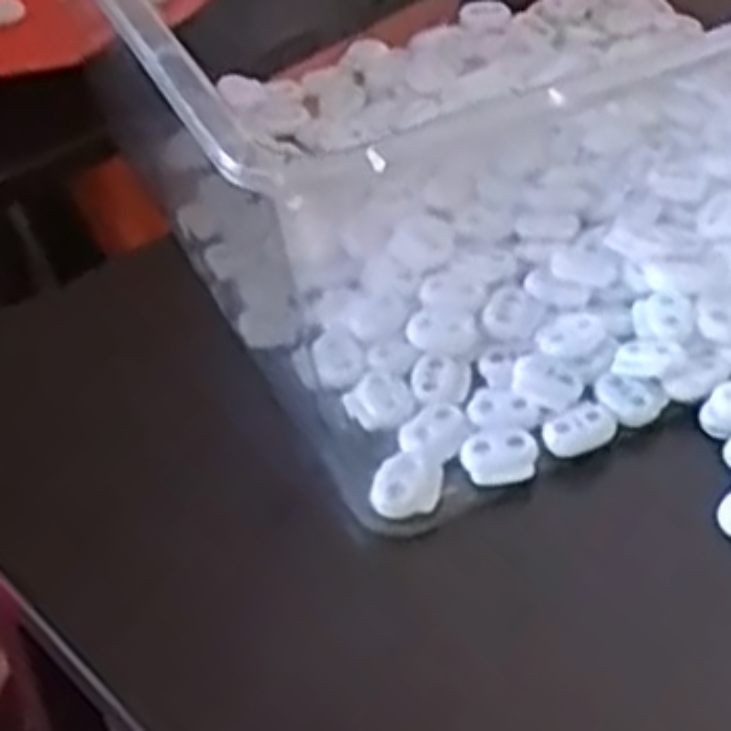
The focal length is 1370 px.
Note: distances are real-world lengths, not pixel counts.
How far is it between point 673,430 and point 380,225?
4.91 inches

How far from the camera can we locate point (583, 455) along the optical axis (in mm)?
410

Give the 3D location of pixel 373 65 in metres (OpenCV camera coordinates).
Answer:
(0.004, -0.127, 0.579)

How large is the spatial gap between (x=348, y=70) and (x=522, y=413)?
0.218 meters

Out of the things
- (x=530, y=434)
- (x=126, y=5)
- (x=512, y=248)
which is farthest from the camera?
(x=512, y=248)

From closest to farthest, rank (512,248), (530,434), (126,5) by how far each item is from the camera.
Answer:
1. (126,5)
2. (530,434)
3. (512,248)

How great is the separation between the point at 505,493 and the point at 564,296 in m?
0.078

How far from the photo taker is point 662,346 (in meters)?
0.423

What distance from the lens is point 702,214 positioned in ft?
1.539

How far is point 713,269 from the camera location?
0.442m

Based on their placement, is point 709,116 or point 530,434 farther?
point 709,116

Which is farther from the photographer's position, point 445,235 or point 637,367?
point 445,235

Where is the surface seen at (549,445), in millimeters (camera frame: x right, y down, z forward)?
(55, 24, 409)

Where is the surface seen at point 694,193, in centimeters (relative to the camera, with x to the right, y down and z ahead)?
(11.7, -6.1, 47.5)

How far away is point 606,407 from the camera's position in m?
0.415

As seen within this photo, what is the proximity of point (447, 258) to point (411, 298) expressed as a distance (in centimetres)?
2.2

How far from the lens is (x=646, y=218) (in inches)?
18.56

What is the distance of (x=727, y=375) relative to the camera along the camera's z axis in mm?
419

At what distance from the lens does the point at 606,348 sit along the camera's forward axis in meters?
0.430

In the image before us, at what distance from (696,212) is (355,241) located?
0.121 meters

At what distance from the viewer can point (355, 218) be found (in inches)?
18.43

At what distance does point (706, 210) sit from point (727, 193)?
0.011 metres

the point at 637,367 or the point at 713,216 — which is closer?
the point at 637,367
